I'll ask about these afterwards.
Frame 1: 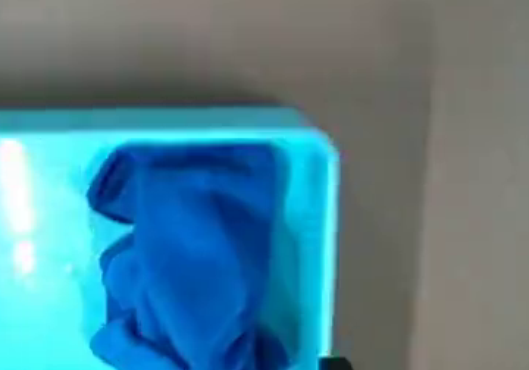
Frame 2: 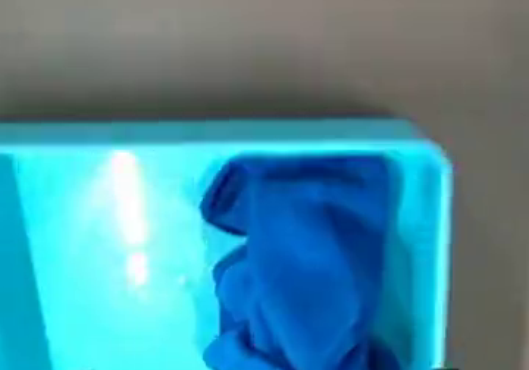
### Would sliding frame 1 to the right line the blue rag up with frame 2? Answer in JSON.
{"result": "yes"}

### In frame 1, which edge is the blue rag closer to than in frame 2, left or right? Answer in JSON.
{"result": "left"}

